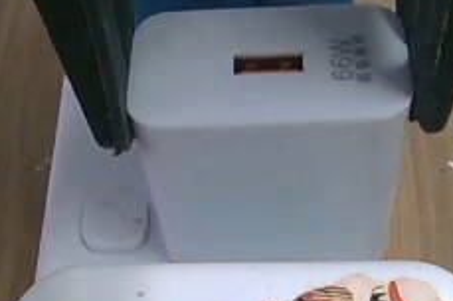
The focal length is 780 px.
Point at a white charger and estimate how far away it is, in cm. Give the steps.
Pixel: (270, 109)
Opposite edges: (135, 133), (404, 133)
Size in the image = 404 − 135 = 269 px
Actual size ≈ 4.7 cm
Distance = focal length × actual size ÷ size in the image = 780 × 4.7 ÷ 269 = 13.6 cm
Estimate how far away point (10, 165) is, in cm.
23.3
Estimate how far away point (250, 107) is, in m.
0.13
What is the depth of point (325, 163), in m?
0.14
